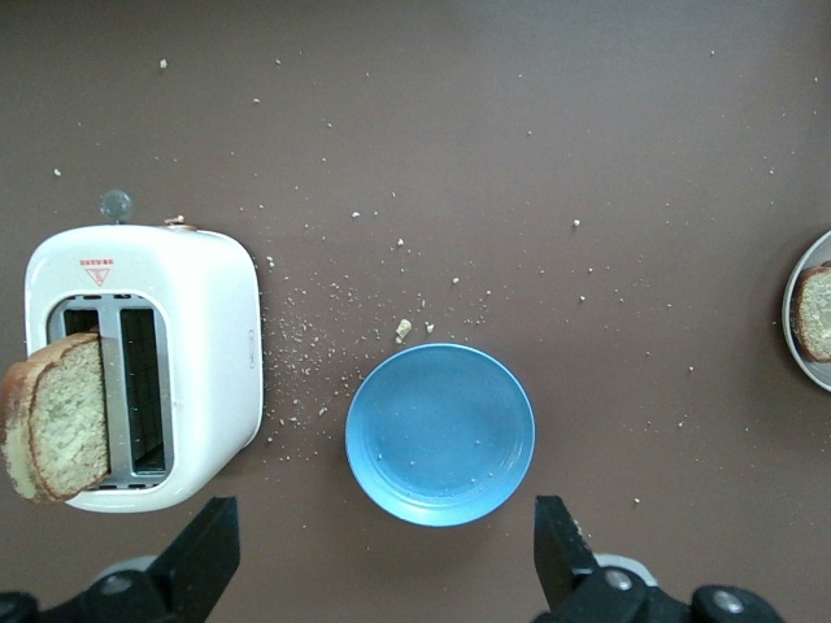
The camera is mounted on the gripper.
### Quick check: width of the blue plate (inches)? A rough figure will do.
8 inches

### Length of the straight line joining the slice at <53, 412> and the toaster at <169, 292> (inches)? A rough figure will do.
4 inches

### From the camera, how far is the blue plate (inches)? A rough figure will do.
21 inches

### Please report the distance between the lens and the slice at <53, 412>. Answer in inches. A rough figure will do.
13 inches

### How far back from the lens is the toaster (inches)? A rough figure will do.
14 inches

